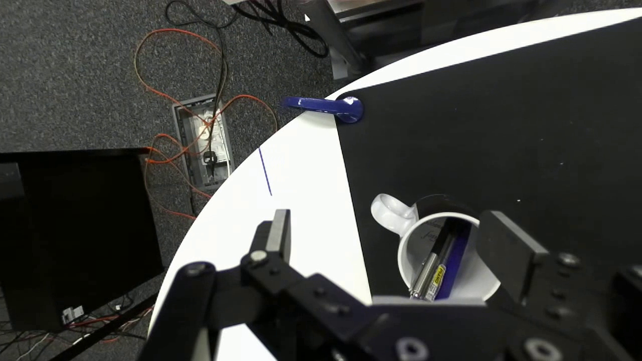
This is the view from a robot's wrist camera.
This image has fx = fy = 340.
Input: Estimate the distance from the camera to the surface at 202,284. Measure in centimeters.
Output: 10.2 cm
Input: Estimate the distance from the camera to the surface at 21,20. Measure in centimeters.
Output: 149.1 cm
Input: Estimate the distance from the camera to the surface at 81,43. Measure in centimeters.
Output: 141.2 cm
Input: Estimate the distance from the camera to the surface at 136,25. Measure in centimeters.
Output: 132.6 cm
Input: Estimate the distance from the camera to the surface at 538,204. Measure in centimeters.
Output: 36.6 cm
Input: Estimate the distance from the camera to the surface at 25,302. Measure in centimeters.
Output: 103.3 cm
